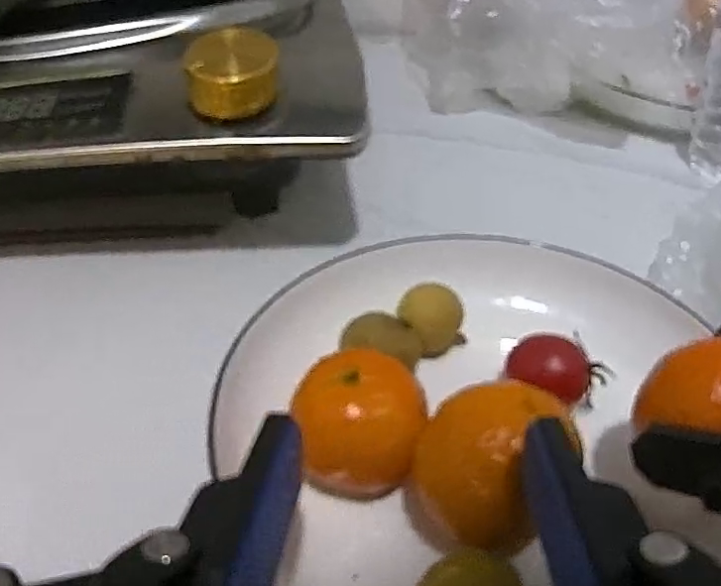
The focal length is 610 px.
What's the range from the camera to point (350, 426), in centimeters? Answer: 15.4 cm.
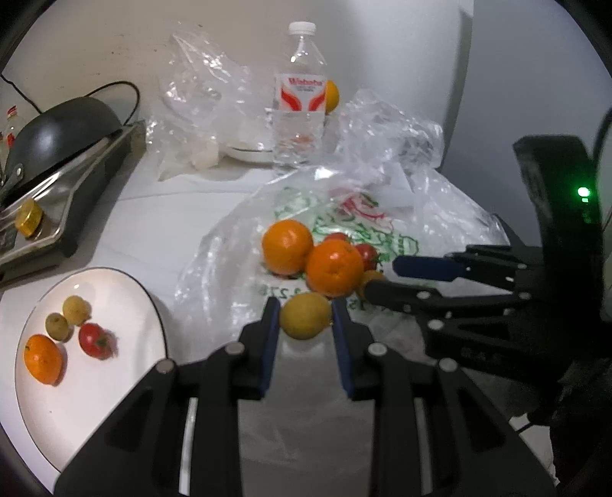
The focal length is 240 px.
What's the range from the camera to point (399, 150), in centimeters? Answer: 24.7 cm.
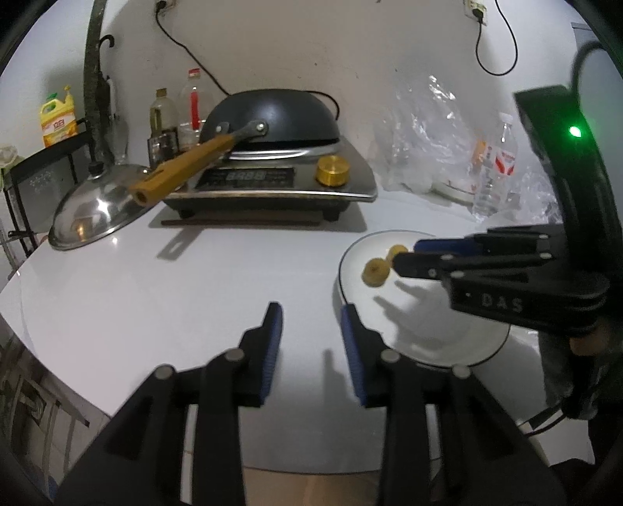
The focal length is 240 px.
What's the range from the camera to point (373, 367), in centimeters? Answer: 7.2 cm.
